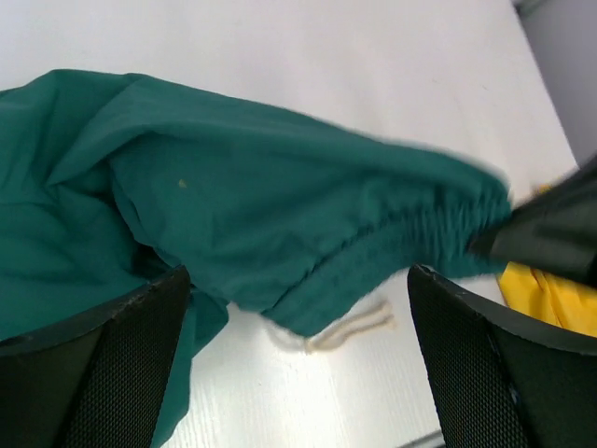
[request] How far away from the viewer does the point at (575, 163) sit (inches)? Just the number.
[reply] 25.7
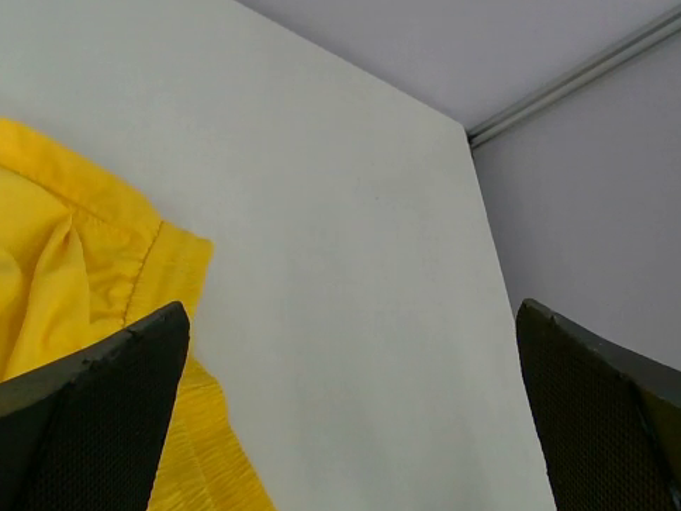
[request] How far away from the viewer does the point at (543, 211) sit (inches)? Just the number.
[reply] 36.2
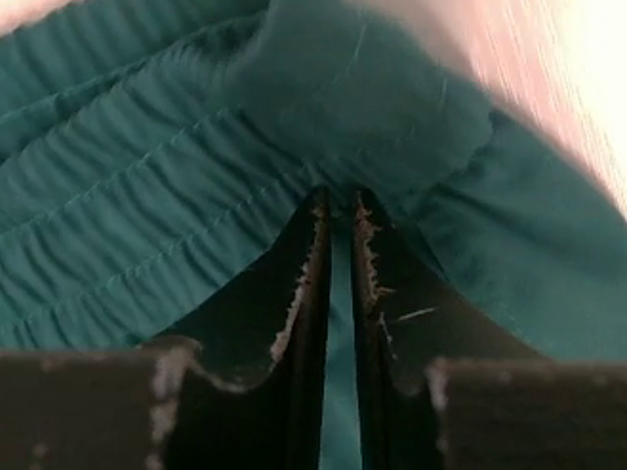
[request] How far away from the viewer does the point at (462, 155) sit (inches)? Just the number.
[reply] 5.6
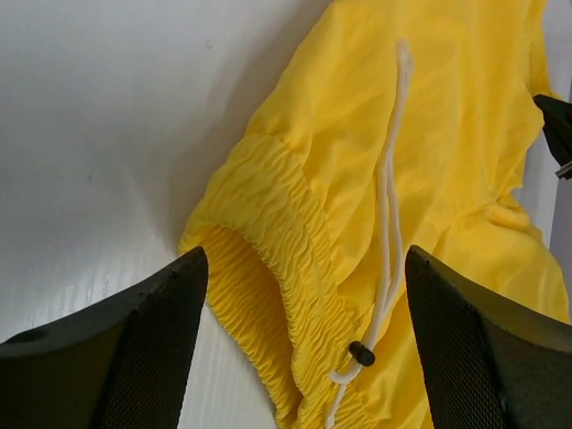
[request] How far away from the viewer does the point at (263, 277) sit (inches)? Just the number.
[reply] 7.5
